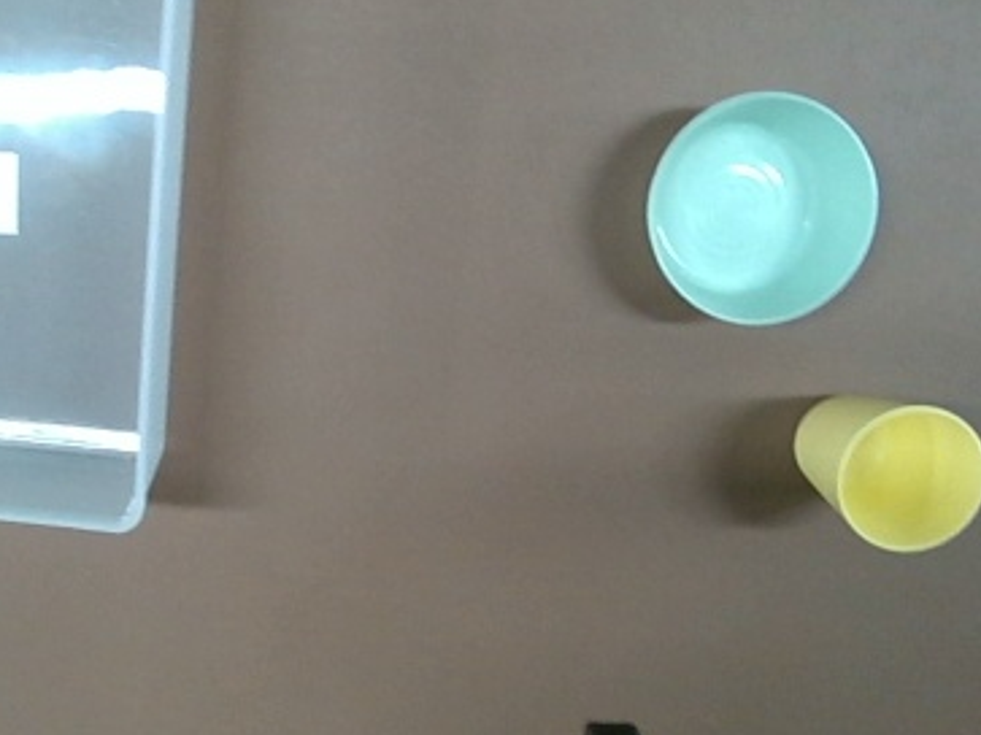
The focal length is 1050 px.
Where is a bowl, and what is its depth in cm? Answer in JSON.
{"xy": [760, 209], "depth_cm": 58.9}
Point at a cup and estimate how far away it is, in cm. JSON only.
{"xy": [901, 468], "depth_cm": 59.3}
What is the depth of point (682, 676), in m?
0.642
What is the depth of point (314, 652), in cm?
64.4
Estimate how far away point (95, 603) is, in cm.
64.1
